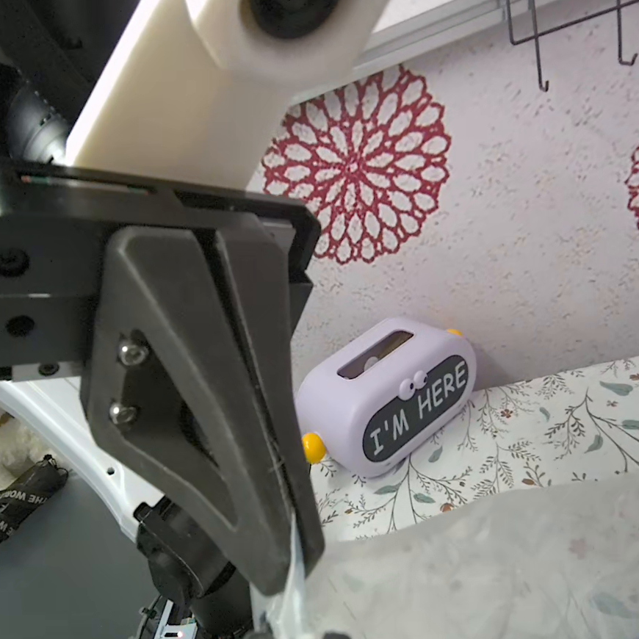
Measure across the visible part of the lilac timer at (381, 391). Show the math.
Real size: about 13.2 cm
Edge pixels: (347, 345), (419, 443)
Size in the image = sqrt((419 - 347)^2 + (443 - 345)^2) = 122 px
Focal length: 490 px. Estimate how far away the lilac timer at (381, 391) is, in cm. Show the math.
Distance from the camera = focal length * real size / size in the image = 490 * 13.2 / 122 = 53.0 cm
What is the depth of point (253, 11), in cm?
9.0
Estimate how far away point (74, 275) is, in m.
0.12
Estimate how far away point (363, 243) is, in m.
0.60
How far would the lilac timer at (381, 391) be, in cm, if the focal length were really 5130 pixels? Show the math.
Distance from the camera = focal length * real size / size in the image = 5130 * 13.2 / 122 = 555.0 cm
